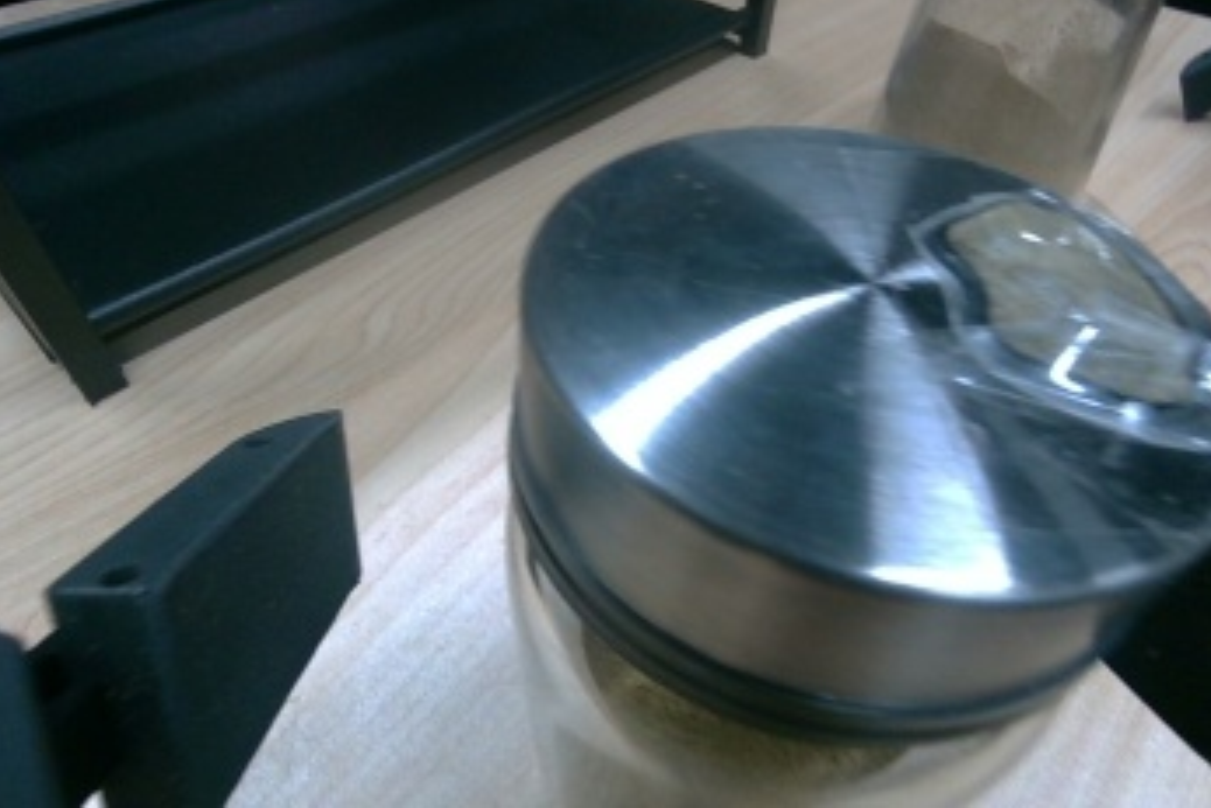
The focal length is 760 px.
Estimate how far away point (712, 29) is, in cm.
27.2
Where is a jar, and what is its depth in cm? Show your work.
Pixel: (1023, 43)
Opposite edges: (914, 12), (1126, 84)
Size in the image = √((1126 − 914)² + (84 − 12)²) = 224 px
Physical size ≈ 4.7 cm
Depth = focal length × physical size / size in the image = 760 × 4.7 / 224 = 15.9 cm
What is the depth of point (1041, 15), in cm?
15.1
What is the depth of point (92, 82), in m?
0.23
